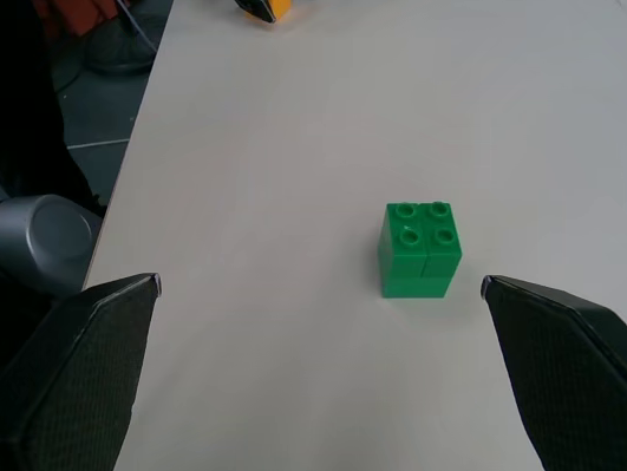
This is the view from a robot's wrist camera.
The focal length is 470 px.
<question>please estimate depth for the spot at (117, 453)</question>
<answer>about 3.0 in</answer>
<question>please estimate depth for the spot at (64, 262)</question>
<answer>about 15.4 in</answer>
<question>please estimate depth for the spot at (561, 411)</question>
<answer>about 2.9 in</answer>
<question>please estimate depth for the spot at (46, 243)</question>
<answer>about 15.1 in</answer>
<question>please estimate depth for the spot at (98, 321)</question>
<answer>about 2.8 in</answer>
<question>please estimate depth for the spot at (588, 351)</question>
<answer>about 2.7 in</answer>
